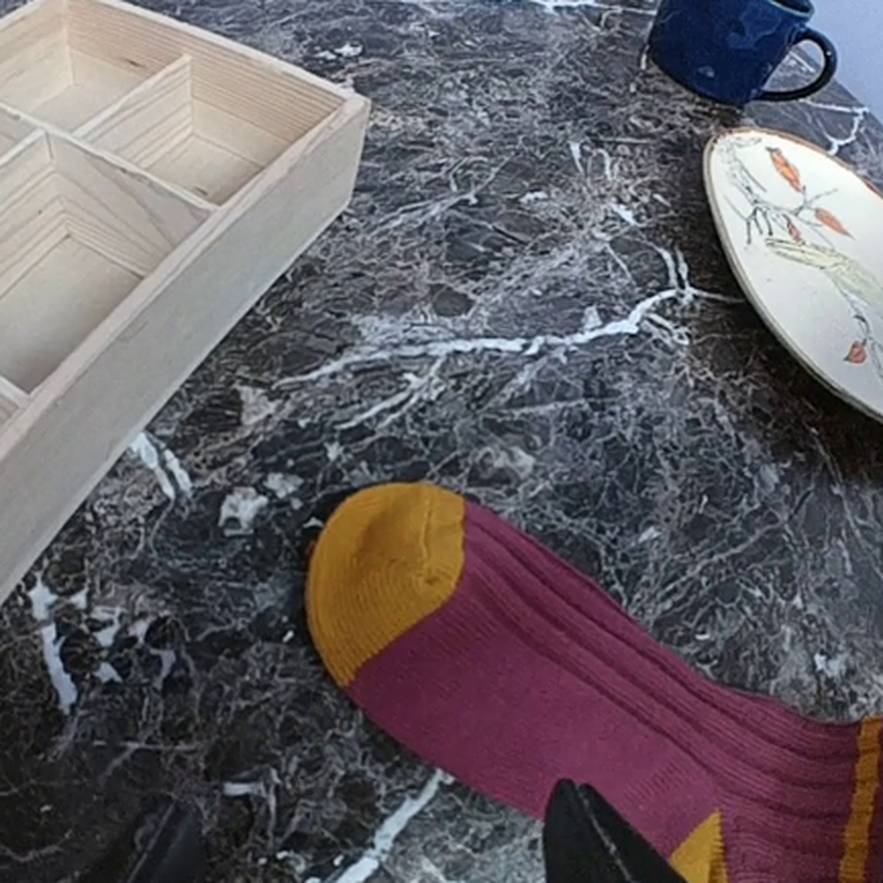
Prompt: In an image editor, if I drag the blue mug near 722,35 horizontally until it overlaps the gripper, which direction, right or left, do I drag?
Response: left

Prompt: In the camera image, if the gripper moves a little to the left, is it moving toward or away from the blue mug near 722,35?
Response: away from

